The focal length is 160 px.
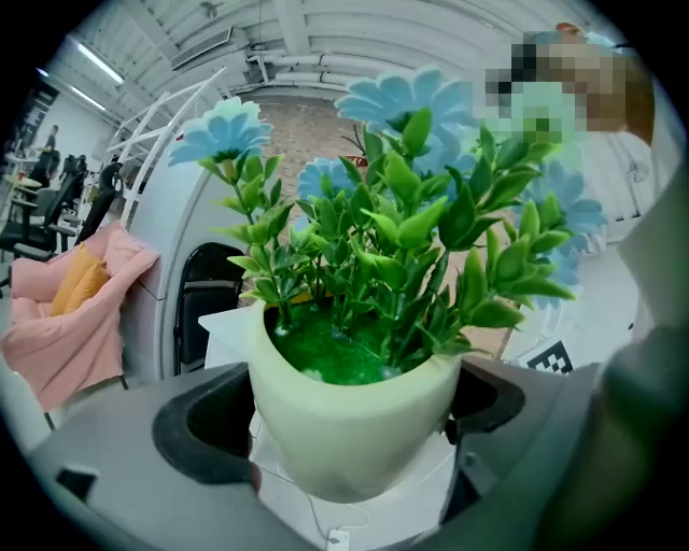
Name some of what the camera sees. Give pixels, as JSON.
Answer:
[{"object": "cream pot", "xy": [323, 372]}]

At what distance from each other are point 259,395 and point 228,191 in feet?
2.927

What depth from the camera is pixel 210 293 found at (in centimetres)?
70.8

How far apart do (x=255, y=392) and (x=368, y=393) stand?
0.059m

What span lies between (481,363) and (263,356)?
120mm

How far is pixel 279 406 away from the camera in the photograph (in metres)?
0.056

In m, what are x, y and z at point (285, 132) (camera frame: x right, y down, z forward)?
(-0.512, -1.212, 1.050)

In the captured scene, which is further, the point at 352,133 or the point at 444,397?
the point at 352,133

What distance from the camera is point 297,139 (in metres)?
1.045

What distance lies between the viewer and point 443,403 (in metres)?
0.060

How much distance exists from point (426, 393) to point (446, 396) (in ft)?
0.066

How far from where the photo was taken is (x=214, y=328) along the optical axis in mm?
454

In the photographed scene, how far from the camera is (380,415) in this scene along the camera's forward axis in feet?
0.159

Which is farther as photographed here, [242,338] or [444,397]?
[242,338]

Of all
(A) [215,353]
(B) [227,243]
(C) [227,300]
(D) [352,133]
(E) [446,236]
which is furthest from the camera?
(D) [352,133]

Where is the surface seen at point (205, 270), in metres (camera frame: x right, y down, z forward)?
(-0.673, -0.030, 0.628)

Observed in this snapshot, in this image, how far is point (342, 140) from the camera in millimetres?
1032

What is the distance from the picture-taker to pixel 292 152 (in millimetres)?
1045
